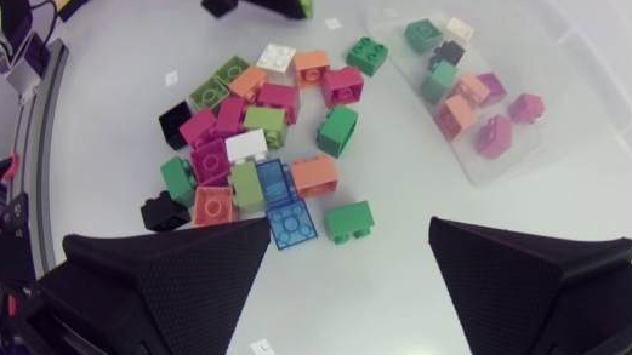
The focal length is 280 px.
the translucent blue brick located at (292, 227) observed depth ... 193 mm
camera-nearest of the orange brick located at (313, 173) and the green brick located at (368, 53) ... The orange brick
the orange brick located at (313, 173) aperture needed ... 31 mm
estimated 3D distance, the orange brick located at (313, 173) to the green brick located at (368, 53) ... 139 mm
